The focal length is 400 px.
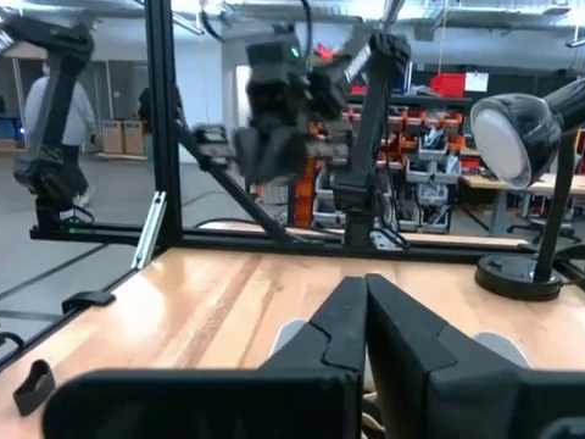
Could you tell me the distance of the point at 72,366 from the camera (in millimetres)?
407

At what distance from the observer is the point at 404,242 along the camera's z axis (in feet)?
2.340

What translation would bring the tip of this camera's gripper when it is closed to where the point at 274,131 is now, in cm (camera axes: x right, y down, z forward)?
(-3.9, -12.0, 34.7)

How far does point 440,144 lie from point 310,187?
84.5cm

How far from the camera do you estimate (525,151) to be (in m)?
0.435

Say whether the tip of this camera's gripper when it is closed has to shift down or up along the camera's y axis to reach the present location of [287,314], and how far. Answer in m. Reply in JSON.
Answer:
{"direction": "down", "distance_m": 0.103}

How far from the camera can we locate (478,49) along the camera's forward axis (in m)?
4.353

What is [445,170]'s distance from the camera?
2.107m

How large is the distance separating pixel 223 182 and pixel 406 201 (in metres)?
1.713

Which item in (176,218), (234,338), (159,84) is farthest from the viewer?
(176,218)

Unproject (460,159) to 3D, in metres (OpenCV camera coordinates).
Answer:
(0.961, -0.346, 2.180)

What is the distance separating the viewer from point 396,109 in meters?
2.143

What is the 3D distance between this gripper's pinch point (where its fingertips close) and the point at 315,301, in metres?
0.448

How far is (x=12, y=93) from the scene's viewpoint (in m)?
4.977

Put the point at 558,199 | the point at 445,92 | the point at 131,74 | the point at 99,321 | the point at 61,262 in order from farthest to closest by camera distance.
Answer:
the point at 131,74 → the point at 61,262 → the point at 445,92 → the point at 558,199 → the point at 99,321

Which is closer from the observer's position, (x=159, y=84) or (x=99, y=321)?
(x=99, y=321)

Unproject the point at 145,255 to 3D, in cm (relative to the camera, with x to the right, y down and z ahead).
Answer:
(-24.1, 5.9, 67.2)

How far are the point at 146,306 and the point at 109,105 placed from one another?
211.23 inches

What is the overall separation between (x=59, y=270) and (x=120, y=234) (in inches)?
84.92

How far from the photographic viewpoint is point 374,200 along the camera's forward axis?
688mm

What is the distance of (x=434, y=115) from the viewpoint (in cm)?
208.8

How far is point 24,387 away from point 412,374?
405mm

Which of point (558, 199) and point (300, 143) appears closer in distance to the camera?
point (300, 143)

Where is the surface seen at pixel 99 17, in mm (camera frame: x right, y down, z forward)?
(-2315, -2433, 4928)

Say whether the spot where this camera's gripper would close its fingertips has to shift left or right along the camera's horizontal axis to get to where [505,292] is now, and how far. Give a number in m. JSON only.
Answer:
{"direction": "right", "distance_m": 0.298}

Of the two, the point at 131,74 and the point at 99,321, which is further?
the point at 131,74

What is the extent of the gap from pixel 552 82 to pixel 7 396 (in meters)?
5.068
